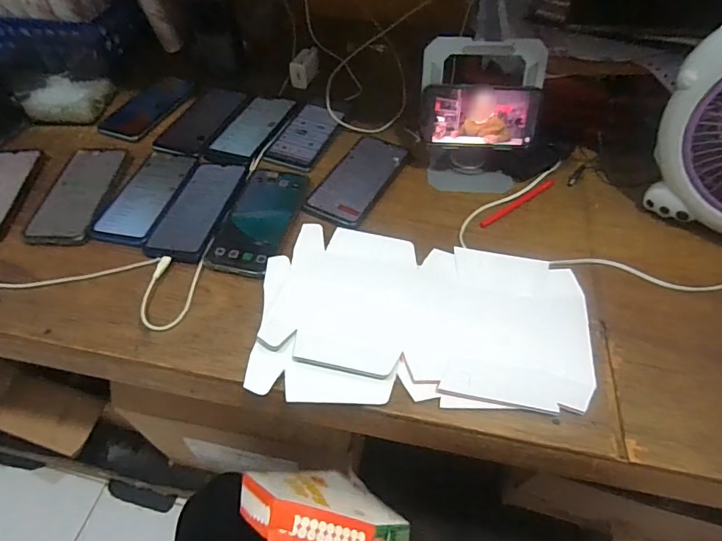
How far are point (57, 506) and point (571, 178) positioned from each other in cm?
129.7

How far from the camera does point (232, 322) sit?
1.576 feet

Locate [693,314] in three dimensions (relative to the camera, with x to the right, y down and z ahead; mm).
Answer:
(350, 46, 482)

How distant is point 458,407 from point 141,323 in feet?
1.10

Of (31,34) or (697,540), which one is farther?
(31,34)

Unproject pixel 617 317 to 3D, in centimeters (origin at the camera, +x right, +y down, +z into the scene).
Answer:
(26.7, 4.9, 47.8)

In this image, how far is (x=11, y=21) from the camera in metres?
0.75

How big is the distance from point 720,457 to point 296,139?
598mm

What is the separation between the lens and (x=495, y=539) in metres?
0.89

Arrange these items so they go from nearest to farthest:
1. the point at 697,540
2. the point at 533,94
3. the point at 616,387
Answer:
the point at 616,387 → the point at 533,94 → the point at 697,540

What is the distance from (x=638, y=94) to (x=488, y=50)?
21.1 centimetres

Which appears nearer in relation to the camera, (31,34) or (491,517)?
(31,34)

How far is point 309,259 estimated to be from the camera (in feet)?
1.72

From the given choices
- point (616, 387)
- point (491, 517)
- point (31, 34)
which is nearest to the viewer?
point (616, 387)

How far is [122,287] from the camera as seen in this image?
51.1 centimetres

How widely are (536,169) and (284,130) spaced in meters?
0.36

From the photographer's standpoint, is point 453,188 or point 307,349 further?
point 453,188

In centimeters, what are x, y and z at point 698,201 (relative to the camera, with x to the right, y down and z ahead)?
(39.4, -8.0, 53.3)

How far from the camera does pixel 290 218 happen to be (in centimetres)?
56.6

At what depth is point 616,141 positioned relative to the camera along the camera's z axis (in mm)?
626

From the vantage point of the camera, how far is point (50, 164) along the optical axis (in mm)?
634

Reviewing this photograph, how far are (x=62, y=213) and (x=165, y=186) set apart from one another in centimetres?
12.6

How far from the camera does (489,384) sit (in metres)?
0.43
